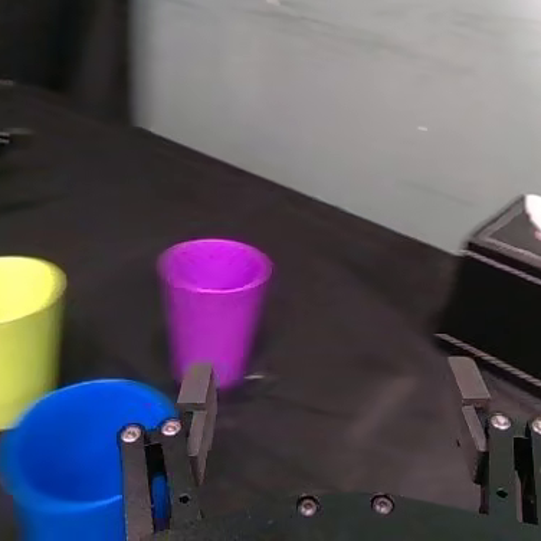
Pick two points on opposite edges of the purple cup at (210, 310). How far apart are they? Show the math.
Physical size ≈ 5.9 cm
Edge pixels: (165, 302), (258, 320)
Apparent size = √((258 - 165)² + (320 - 302)²) = 95 px
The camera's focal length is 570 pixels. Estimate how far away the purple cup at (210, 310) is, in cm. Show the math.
Depth = focal length · physical size / apparent size = 570 · 5.9 / 95 = 35.4 cm
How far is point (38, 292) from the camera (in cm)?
32.9
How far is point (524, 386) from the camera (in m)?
0.397
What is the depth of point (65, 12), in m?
0.993
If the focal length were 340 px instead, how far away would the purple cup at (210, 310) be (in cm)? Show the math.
Depth = focal length · physical size / apparent size = 340 · 5.9 / 95 = 21.1 cm
